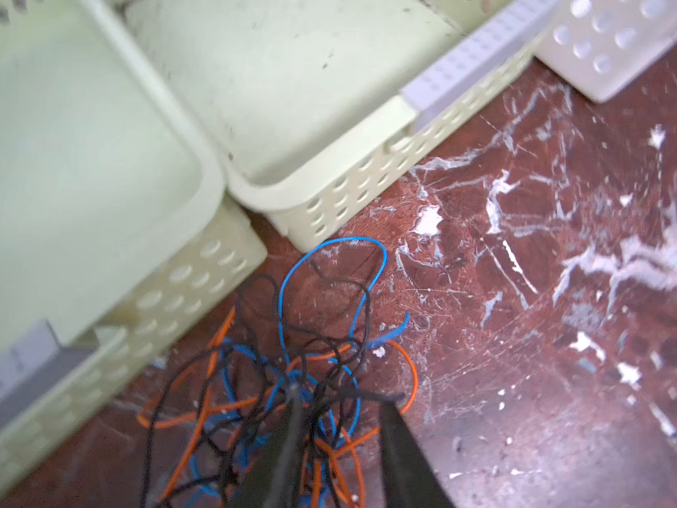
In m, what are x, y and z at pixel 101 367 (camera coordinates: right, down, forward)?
(-0.101, 0.046, 0.123)

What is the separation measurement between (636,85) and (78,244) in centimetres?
38.0

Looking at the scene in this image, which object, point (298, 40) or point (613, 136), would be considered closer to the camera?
point (613, 136)

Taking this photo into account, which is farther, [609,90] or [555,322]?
[609,90]

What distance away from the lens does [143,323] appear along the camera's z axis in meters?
0.12

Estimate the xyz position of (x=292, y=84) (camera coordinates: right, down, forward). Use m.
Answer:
(-0.033, -0.114, 0.204)

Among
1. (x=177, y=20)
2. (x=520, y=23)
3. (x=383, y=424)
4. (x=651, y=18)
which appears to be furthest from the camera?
(x=177, y=20)

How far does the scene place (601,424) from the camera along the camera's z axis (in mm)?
139

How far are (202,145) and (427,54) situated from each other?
0.19 meters

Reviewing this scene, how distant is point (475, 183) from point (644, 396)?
0.436 feet

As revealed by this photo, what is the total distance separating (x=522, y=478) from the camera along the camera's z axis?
0.443 ft

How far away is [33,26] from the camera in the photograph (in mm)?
225

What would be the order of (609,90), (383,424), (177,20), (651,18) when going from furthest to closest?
(177,20) → (609,90) → (651,18) → (383,424)

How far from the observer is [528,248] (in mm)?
165

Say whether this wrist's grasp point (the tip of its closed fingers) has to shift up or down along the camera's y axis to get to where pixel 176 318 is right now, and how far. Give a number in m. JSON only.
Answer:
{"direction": "up", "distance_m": 0.021}

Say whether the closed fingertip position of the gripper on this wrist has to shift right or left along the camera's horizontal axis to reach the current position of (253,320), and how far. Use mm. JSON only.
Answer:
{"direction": "left", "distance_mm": 50}

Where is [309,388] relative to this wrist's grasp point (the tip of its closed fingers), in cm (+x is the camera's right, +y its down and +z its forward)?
(-1.6, 1.7, 5.6)

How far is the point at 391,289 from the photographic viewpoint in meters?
0.16

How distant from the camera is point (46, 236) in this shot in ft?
0.60

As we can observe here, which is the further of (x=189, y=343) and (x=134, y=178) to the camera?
(x=134, y=178)

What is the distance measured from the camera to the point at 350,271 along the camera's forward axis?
16.8 cm

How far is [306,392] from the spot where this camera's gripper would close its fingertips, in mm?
60

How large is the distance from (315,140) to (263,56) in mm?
82

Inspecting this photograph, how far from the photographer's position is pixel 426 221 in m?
0.17

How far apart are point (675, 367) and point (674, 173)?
0.11 m

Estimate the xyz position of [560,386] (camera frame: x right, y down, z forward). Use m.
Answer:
(0.114, 0.064, 0.145)

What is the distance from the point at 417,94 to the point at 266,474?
0.370ft
